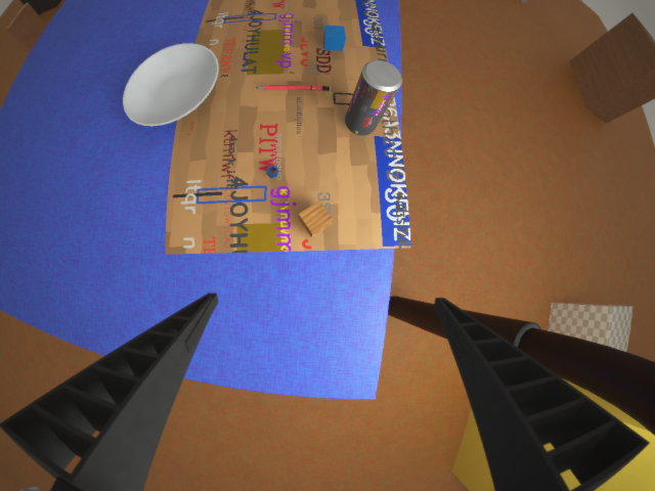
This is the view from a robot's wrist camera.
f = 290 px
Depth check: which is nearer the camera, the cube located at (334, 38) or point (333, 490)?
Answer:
cube located at (334, 38)
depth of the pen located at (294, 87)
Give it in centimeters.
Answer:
42.5
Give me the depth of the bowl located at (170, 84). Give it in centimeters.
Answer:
40.3
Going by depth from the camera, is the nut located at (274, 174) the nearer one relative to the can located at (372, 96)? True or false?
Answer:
False.
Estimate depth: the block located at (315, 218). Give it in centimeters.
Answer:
38.2
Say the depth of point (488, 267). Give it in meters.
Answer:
1.270
